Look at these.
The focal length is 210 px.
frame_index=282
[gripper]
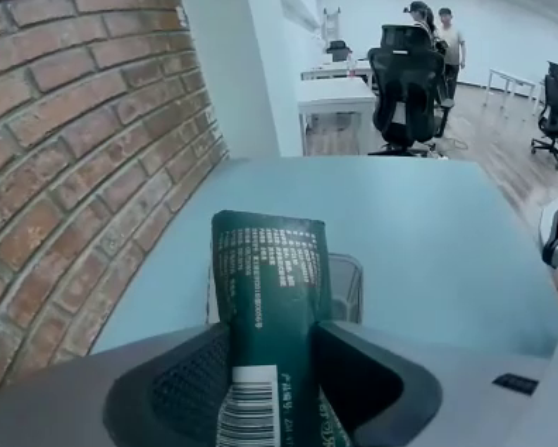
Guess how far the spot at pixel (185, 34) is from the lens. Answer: 44.0cm
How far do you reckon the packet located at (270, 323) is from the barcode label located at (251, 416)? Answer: 4.7cm
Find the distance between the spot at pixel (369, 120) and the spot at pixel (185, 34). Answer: 101.5cm
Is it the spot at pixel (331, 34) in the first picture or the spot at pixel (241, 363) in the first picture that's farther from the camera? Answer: the spot at pixel (331, 34) in the first picture
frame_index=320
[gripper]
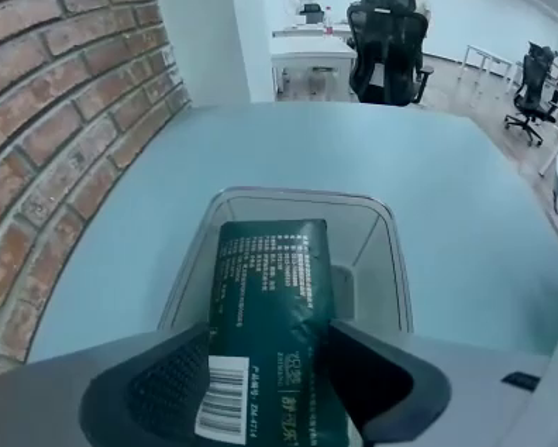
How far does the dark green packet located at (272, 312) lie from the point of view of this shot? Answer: 9.6cm
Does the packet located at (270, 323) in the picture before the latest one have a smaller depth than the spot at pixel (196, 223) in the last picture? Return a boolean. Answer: true
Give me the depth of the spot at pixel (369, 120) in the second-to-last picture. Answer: 109.0cm
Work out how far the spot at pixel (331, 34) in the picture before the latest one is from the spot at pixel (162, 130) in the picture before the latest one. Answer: 514.8cm
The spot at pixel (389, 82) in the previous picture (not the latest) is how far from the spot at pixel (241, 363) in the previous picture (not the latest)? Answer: 176.2cm
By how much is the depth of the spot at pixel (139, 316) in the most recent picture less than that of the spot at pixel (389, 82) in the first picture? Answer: 104.7cm
